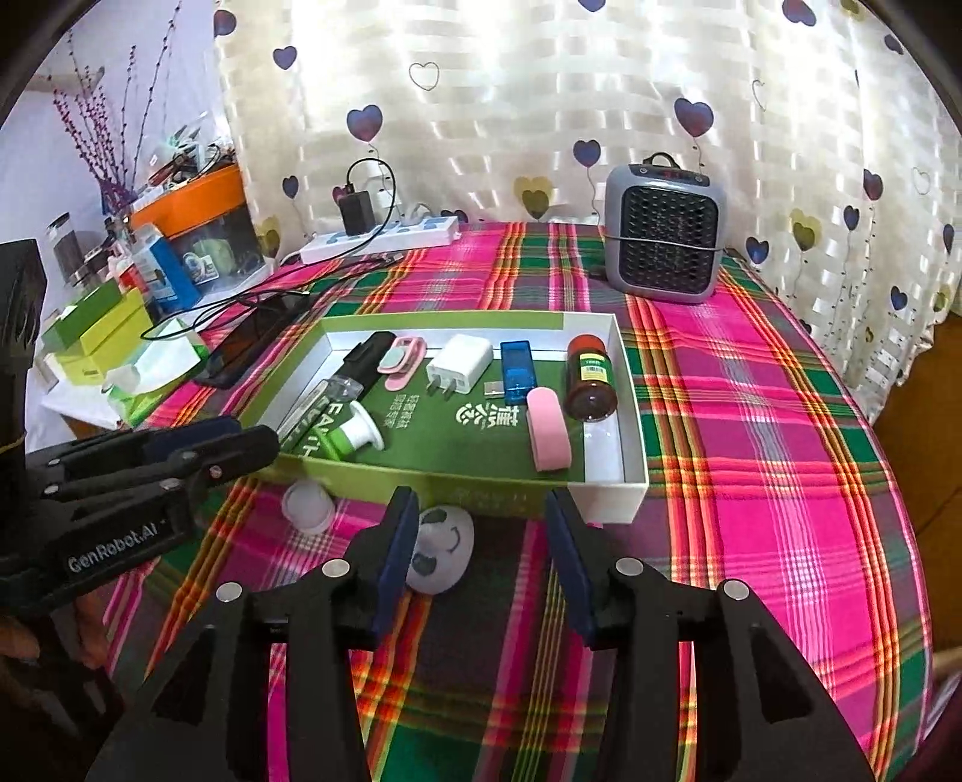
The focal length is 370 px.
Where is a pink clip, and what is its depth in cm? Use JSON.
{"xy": [406, 365], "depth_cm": 26.1}
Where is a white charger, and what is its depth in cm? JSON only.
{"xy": [466, 357], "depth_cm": 24.7}
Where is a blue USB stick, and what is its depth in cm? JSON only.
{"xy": [516, 354], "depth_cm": 25.0}
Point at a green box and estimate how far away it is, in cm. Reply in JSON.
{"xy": [609, 495], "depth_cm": 15.3}
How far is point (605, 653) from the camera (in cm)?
12.5
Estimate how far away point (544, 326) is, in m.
0.260
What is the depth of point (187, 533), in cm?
7.8
